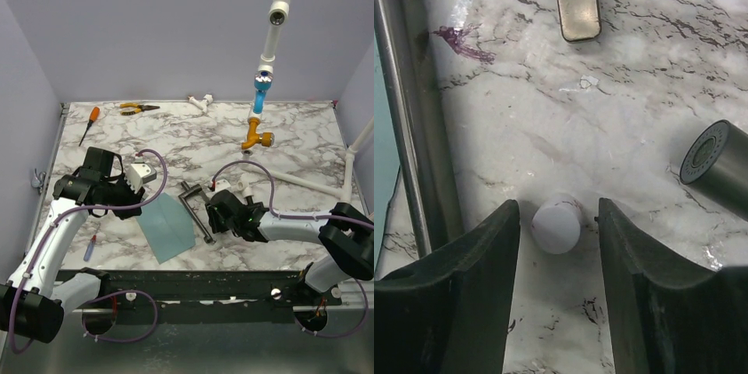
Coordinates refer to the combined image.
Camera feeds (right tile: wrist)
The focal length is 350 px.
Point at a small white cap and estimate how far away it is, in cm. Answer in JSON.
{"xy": [556, 225], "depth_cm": 13.6}
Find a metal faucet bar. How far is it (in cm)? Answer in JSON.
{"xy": [402, 98], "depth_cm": 12.9}
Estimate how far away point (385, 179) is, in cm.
16.0
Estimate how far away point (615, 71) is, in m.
0.14
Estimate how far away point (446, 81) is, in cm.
15.2
